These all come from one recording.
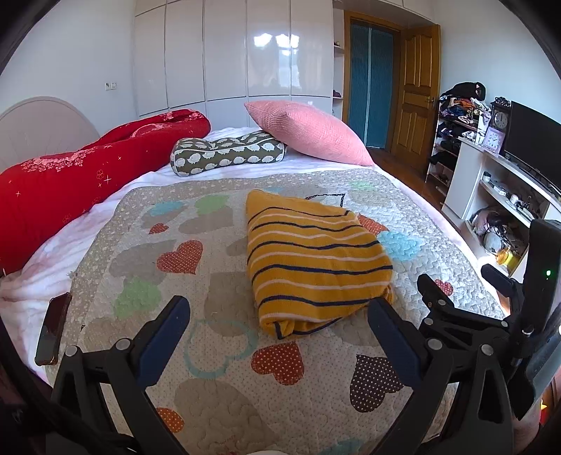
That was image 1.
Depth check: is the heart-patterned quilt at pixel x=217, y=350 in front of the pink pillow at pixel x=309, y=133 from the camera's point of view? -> yes
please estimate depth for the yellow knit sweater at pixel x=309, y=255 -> Estimated at 10.7 inches.
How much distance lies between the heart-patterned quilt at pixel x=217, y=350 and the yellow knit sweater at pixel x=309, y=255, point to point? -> Straight line: 6.5 inches.
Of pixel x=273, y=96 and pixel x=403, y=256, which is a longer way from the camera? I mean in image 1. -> It would be pixel x=273, y=96.
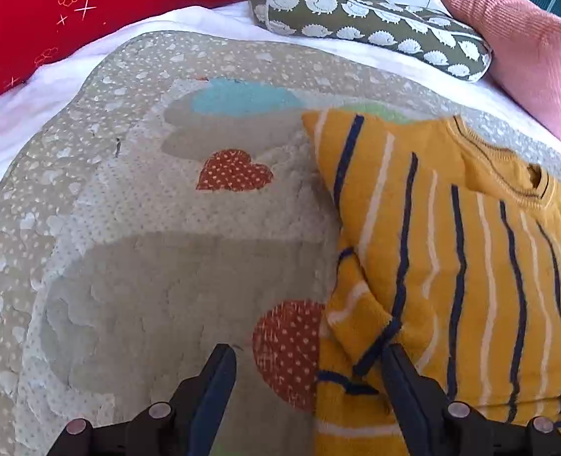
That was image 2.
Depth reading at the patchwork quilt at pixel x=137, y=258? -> The camera is 5.7 inches from the patchwork quilt at pixel x=137, y=258.
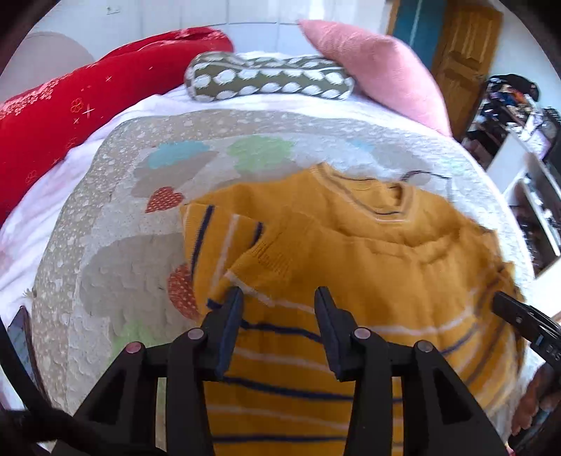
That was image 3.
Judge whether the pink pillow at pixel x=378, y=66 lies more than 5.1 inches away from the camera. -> yes
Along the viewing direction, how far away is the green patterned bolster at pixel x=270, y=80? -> Maybe 15.1 inches.
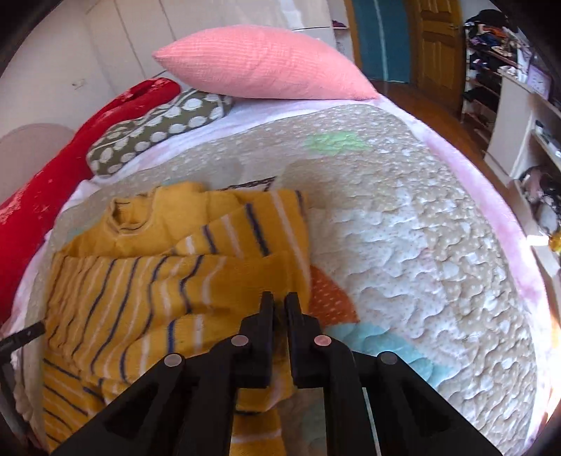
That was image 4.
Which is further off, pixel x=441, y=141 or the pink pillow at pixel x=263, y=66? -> The more distant is the pink pillow at pixel x=263, y=66.
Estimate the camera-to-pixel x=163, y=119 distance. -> The depth is 15.4 inches.
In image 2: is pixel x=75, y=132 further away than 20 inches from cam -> no
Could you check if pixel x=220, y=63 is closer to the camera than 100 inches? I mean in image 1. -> yes
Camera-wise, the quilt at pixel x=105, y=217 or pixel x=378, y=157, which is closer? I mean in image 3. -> the quilt at pixel x=105, y=217
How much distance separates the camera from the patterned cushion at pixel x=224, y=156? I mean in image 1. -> Around 26.6 inches.
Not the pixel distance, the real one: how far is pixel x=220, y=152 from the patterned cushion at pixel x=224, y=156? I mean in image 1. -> I'd say 0.6 inches.
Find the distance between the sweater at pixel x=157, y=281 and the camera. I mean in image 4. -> Depth: 6.2 inches.
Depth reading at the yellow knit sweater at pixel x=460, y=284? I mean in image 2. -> The depth is 5.1 inches.
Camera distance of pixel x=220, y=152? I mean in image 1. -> I'd say 26.4 inches.
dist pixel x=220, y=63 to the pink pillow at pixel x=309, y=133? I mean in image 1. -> Just about 70.4 inches.
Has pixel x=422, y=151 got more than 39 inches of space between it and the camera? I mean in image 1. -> yes
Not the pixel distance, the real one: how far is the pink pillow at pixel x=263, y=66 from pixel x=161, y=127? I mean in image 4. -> Roughly 11.0 inches.
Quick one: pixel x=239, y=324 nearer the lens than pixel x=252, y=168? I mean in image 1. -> yes
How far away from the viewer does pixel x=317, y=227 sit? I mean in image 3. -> 5.8 inches from the camera.
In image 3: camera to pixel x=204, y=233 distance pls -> The camera is 6.2 inches from pixel x=204, y=233.
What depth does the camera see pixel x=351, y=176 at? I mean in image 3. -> Around 10.5 inches.
